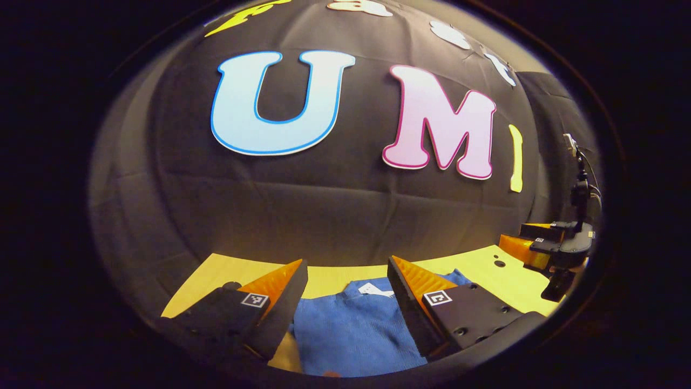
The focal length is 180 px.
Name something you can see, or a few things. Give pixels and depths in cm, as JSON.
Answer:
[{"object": "blue corduroy garment", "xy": [351, 329], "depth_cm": 22.8}, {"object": "yellow wooden table", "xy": [335, 273], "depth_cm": 43.7}]

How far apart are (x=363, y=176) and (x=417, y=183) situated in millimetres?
139

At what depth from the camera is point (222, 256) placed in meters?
0.413

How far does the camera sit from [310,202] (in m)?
0.381

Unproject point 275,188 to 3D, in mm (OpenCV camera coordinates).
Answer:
(-152, -27, 357)

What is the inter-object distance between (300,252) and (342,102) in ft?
1.387

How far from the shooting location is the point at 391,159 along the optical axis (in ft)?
1.185

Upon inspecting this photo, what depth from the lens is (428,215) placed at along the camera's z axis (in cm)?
43.5

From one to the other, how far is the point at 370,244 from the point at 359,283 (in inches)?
4.89

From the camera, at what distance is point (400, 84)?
29.2cm

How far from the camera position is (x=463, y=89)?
301 mm

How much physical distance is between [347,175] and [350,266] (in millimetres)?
302

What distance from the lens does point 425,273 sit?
4.19 inches

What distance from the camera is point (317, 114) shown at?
306 mm

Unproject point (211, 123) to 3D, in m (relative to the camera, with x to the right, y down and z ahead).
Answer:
(-0.306, -0.196, 0.269)

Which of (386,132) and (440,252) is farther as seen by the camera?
(440,252)

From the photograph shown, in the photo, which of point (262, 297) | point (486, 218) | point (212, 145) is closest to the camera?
point (262, 297)

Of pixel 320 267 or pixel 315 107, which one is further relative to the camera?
pixel 320 267
